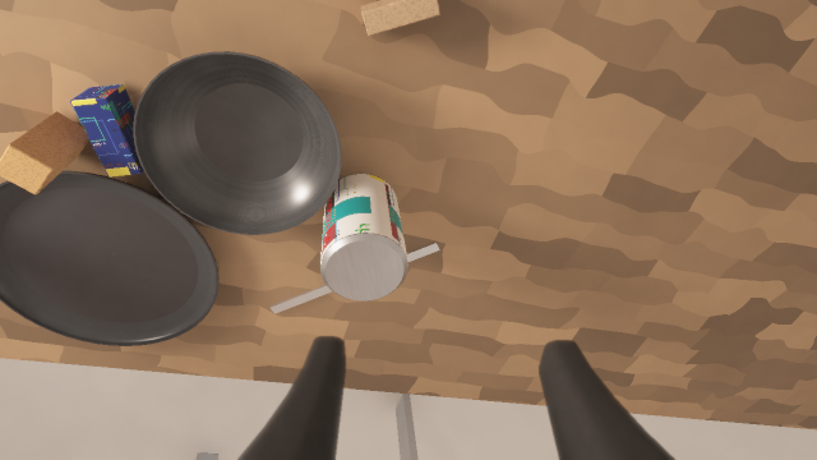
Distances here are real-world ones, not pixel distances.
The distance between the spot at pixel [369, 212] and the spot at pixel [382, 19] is 15.2 centimeters.
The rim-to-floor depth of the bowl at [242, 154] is 4.0 centimeters.
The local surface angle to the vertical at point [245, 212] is 41°.
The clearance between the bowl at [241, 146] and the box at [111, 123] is 0.9 centimeters.
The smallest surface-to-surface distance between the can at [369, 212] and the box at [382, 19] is 13.2 centimeters.
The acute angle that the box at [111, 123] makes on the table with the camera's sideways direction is 86°.
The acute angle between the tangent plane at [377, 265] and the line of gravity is 90°.
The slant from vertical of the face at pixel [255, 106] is 90°.
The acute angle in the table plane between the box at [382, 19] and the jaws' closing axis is 16°.
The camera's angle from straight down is 36°.
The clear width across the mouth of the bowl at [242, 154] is 16.2 centimeters.
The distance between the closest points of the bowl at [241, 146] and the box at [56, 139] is 5.1 centimeters.
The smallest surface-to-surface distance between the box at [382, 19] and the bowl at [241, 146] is 6.0 centimeters.
